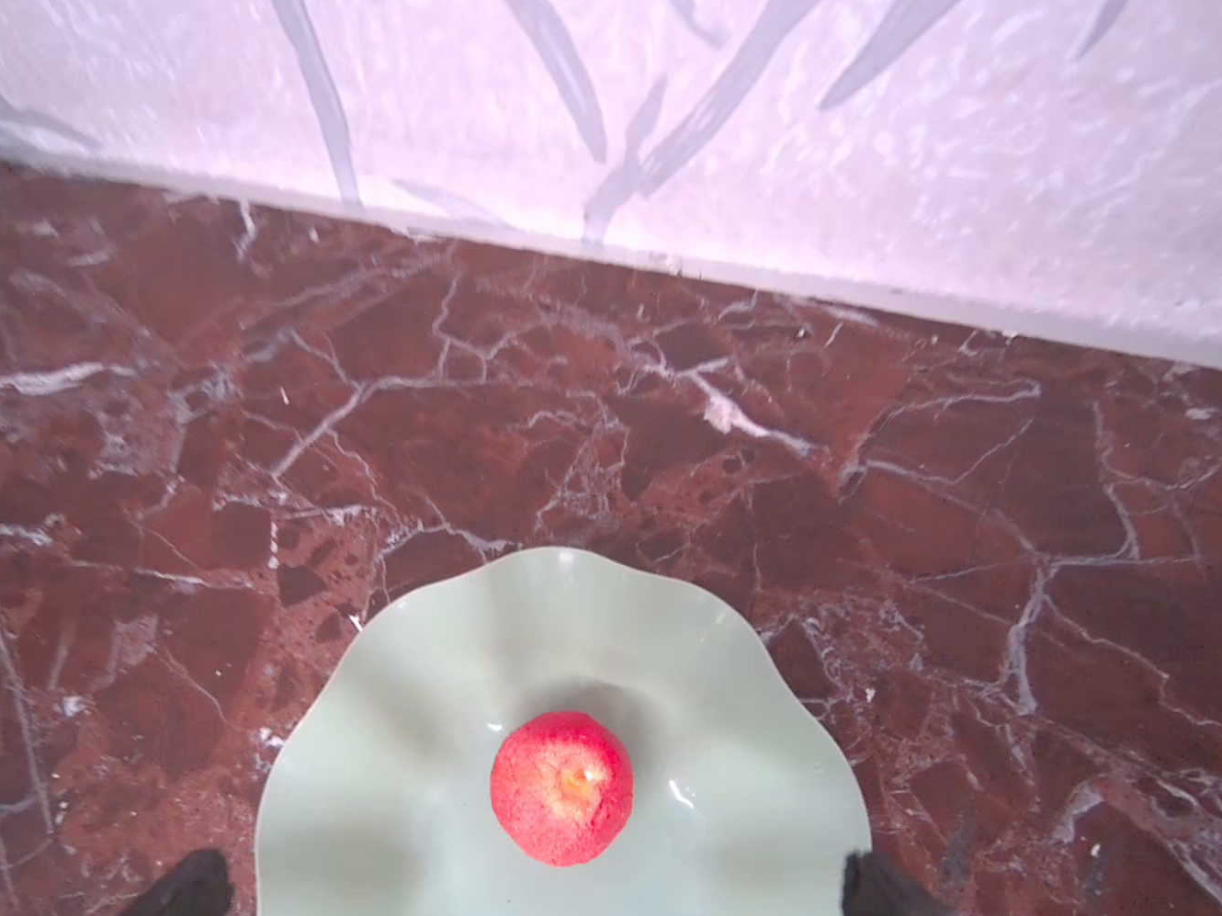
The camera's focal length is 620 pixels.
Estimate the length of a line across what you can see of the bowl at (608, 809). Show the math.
Actual size ≈ 23.0 cm
Opposite edges: (259, 809), (865, 809)
Size in pixels = 865 - 259 = 606 px
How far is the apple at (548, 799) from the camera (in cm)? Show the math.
Actual size ≈ 5.6 cm
Opposite edges: (511, 837), (614, 735)
Size in pixels = sqrt((614 - 511)^2 + (837 - 735)^2) = 145 px
Depth = focal length * actual size / size in pixels = 620 * 5.6 / 145 = 23.9 cm
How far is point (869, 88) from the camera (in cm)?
34.5
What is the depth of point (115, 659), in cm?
33.9
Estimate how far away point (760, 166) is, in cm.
39.6
